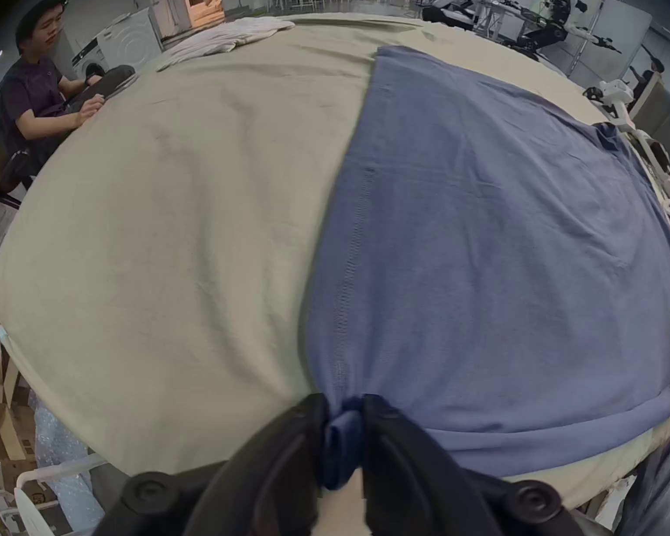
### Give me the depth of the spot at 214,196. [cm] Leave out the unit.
15.4

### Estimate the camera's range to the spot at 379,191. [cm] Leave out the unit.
15.0

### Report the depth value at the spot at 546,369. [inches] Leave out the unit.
4.2

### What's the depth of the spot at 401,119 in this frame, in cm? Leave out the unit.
18.8

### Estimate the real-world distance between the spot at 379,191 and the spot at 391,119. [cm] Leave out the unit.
9.1

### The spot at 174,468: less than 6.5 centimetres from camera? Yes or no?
no

